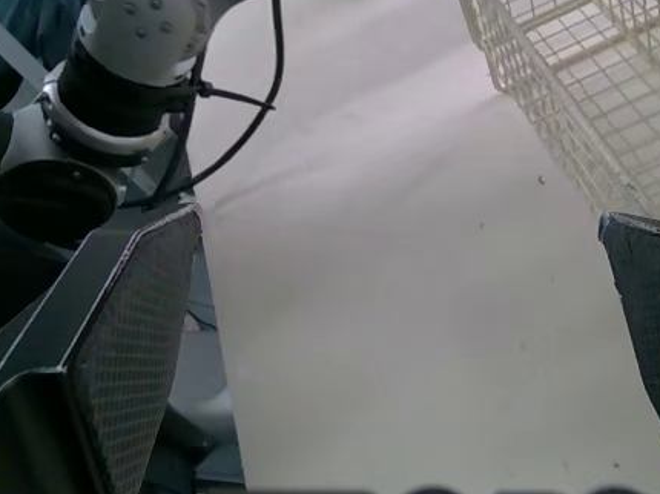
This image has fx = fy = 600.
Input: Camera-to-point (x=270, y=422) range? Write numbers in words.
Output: Thirty centimetres
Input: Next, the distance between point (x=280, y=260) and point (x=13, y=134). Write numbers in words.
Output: Sixteen centimetres
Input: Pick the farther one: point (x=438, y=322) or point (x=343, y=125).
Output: Point (x=343, y=125)
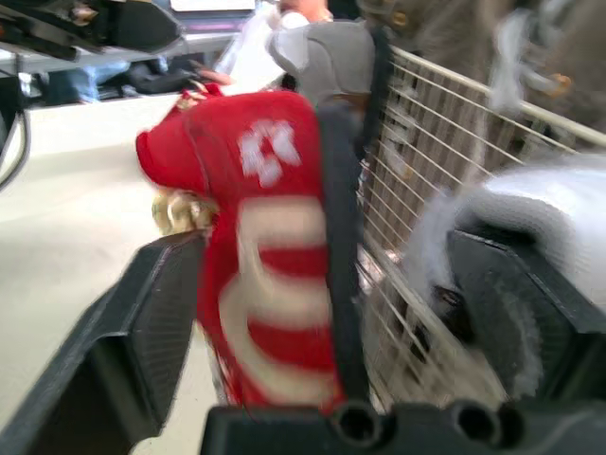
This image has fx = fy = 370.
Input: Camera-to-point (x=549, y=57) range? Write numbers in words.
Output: Twelve centimetres
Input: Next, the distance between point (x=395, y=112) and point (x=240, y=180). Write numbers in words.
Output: Fourteen centimetres
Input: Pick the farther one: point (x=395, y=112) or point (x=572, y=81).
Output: Point (x=395, y=112)
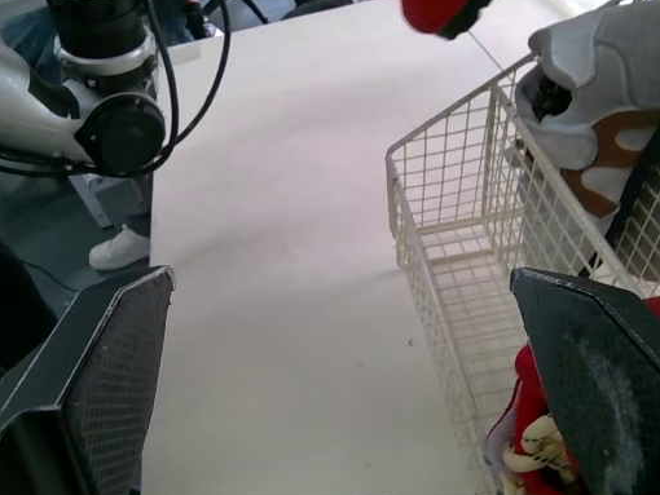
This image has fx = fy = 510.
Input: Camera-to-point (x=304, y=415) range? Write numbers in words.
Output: Thirty-two centimetres
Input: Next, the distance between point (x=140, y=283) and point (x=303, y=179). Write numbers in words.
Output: Forty centimetres
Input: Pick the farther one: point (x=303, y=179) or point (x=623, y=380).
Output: Point (x=303, y=179)
